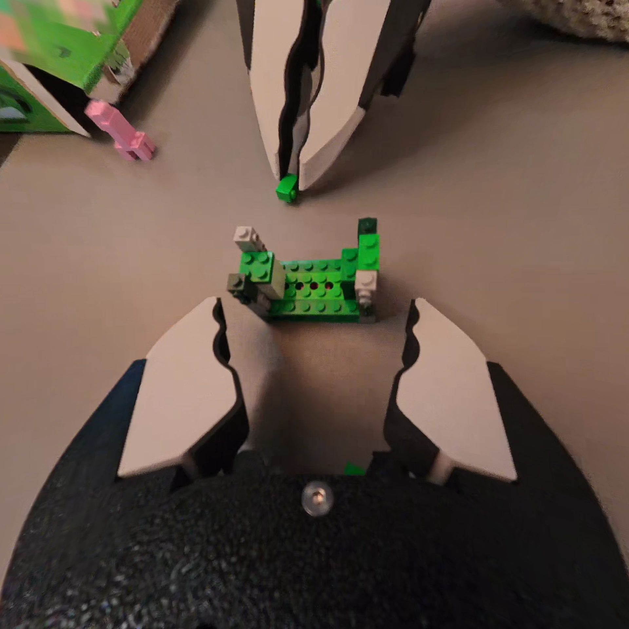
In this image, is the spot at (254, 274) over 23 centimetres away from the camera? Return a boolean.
false
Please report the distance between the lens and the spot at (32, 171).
25.2 centimetres
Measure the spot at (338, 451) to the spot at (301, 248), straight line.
11.9 centimetres
